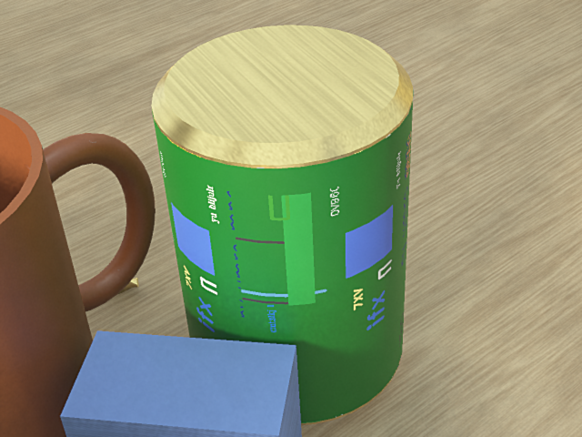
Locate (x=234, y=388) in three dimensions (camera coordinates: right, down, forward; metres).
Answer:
(-0.016, 0.047, 0.250)

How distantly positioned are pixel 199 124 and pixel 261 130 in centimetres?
1.7

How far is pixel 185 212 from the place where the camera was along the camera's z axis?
0.251 m

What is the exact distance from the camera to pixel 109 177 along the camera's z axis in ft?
1.344

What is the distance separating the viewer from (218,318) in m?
0.269

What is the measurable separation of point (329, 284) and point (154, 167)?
0.599 feet

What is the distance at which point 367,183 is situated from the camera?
0.238 m

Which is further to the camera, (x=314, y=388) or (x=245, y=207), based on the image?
(x=314, y=388)

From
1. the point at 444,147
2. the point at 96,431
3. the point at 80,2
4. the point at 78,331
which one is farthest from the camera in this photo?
the point at 80,2

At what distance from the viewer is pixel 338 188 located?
0.767ft

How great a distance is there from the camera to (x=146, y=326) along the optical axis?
33.3 centimetres

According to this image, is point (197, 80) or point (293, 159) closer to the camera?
point (293, 159)

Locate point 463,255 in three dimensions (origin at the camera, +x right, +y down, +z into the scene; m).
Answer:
(0.068, 0.015, 0.356)

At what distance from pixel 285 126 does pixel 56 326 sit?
9.1 centimetres

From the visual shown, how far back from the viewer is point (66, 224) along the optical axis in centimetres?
38.4

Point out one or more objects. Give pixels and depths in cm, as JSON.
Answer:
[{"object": "can", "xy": [293, 201], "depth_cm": 23.3}]

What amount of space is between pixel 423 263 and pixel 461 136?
3.70 inches

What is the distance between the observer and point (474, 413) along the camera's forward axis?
0.965ft
